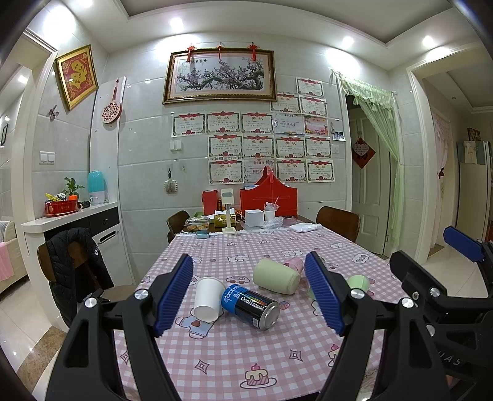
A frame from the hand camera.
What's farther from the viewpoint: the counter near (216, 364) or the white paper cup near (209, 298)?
white paper cup

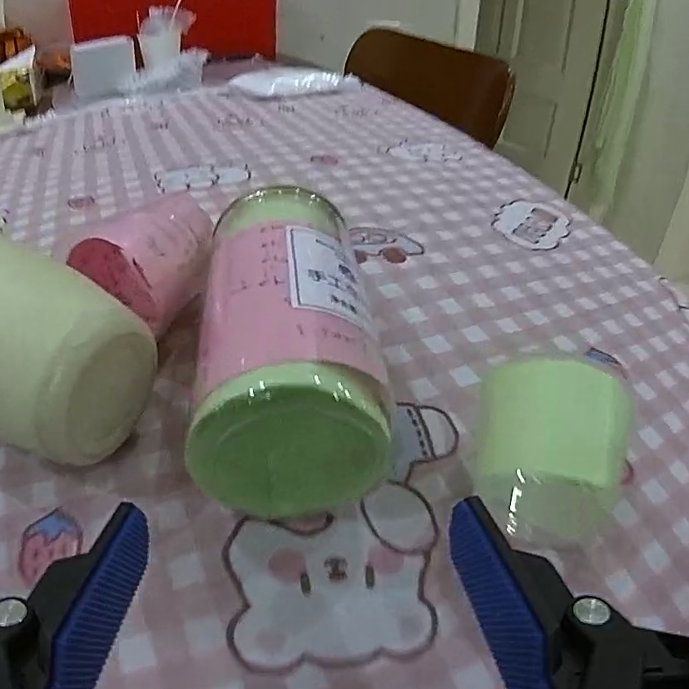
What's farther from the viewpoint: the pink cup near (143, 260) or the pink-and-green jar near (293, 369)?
pink cup

